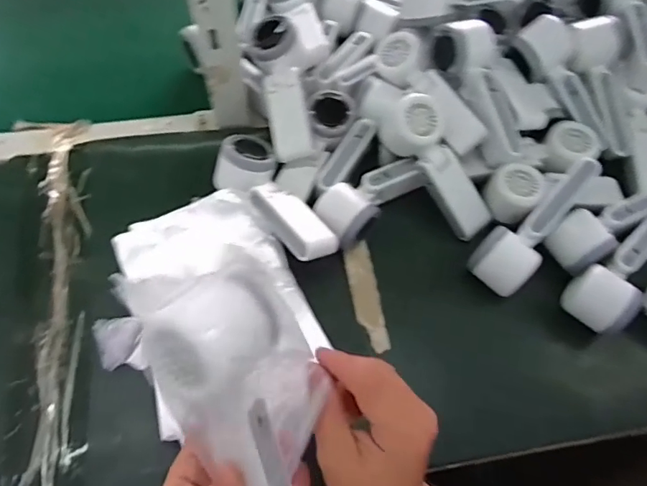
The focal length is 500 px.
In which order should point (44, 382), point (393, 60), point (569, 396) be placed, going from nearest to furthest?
point (44, 382), point (569, 396), point (393, 60)

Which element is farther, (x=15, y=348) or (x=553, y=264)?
(x=553, y=264)

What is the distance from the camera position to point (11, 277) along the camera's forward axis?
0.53 m

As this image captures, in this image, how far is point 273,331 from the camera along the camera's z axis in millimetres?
283

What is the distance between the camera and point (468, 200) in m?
0.56

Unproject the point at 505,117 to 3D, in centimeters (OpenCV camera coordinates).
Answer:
(20.0, -13.7, 55.2)

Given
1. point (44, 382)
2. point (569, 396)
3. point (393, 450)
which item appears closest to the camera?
point (393, 450)

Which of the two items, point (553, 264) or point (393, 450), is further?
point (553, 264)

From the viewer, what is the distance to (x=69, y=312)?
1.646 feet

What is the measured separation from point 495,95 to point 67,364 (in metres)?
0.52

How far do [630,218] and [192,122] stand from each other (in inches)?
20.23

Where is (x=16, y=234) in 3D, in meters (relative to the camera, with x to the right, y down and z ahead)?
(-0.335, -0.010, 0.547)

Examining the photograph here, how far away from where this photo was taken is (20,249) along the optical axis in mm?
538

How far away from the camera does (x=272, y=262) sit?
0.49m

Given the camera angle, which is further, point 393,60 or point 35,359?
point 393,60

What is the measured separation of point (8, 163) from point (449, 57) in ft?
1.70

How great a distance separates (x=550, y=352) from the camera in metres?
0.54

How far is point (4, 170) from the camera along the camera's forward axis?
58.0 cm

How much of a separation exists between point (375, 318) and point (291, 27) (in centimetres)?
32.7

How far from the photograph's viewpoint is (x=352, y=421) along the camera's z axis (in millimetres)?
313

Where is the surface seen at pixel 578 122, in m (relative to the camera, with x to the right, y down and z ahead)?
(0.298, -0.140, 0.588)

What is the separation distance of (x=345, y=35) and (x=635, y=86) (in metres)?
0.36

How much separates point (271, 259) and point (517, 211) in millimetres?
266
